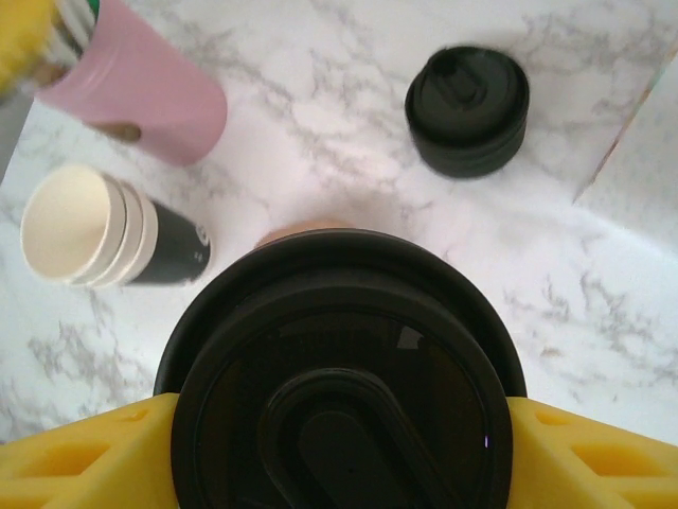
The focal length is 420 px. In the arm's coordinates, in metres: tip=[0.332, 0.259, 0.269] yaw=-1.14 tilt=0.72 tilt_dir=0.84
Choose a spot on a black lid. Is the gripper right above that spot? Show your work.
Black lid: at (344, 371)
Spot straight below the gripper: (341, 419)
Gap right in the image: about 0.006 m
Gap up in the image: about 0.010 m
Image right, in the arm's axes = (cos(yaw), sin(yaw)) = (cos(-1.14), sin(-1.14)) = (0.418, -0.909)
Image up, in the arm's axes = (-sin(yaw), cos(yaw)) = (0.909, 0.418)
Move = gap right * image right + gap up * image up = 0.006 * (0.418, -0.909) + 0.010 * (0.909, 0.418) = (0.012, -0.001) m
New position = tip + move = (0.332, 0.259) + (0.012, -0.001) = (0.344, 0.258) m
Distance to move = sqrt(0.012^2 + (-0.001)^2) = 0.012 m
Lined up (within 0.02 m)? 0.012 < 0.02, so yes
